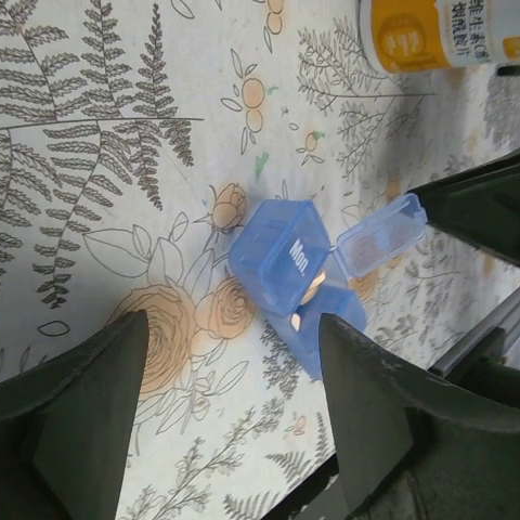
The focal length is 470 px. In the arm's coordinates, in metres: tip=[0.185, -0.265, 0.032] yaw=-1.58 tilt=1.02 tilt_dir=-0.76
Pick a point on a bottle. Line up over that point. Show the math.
Bottle: pixel (421, 35)
Going straight down, the gripper lands at: (178, 307)
Error right in the picture: about 0.113 m
Error up in the picture: about 0.107 m
Picture right, in the arm's axes = (cos(yaw), sin(yaw)) = (cos(-1.58), sin(-1.58)) = (-0.009, -1.000)
Picture up, in the arm's axes = (-sin(yaw), cos(yaw)) = (1.000, -0.009)
Move = error right * picture right + error up * picture up = 0.113 * (-0.009, -1.000) + 0.107 * (1.000, -0.009) = (0.106, -0.114) m
Goal = tip + move = (0.185, -0.265) + (0.106, -0.114) = (0.291, -0.379) m
Distance to move = sqrt(0.106^2 + (-0.114)^2) = 0.156 m
Lined up before moving (within 0.02 m)? 0.156 >= 0.02, so no
